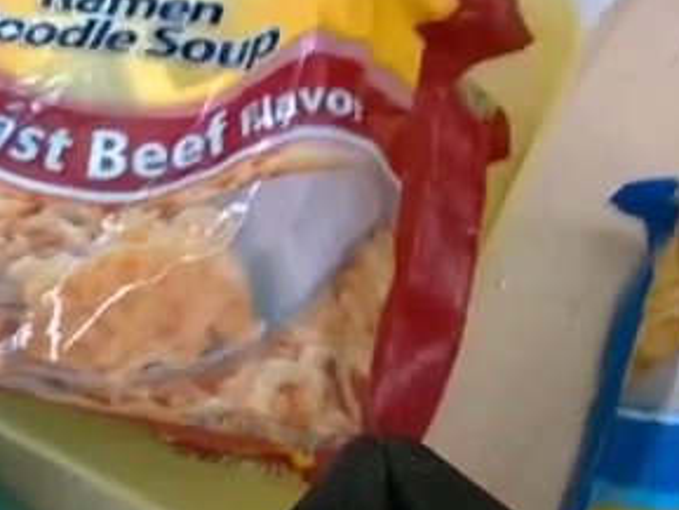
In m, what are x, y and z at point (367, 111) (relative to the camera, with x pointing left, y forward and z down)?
(-0.005, 0.149, -0.027)

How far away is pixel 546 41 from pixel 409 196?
0.113 meters

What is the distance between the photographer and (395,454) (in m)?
0.096

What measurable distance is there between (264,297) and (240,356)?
0.038 feet

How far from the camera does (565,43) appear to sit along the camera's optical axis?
0.779 ft

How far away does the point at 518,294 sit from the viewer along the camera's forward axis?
217 millimetres

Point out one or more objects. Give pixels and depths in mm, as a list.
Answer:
- red packet [135,182]: 145 mm

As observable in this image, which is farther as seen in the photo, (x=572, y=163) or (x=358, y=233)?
(x=572, y=163)

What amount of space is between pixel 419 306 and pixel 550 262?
86mm

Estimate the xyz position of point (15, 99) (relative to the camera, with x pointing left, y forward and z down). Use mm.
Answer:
(65, 154, -31)

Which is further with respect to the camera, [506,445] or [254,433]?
[506,445]

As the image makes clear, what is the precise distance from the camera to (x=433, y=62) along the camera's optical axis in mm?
161

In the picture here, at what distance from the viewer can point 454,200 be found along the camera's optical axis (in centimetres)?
15.5

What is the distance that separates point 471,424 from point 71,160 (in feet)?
0.408

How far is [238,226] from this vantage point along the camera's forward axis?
0.464ft

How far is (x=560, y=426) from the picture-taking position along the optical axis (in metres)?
0.206

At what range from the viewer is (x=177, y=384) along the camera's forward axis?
136 mm
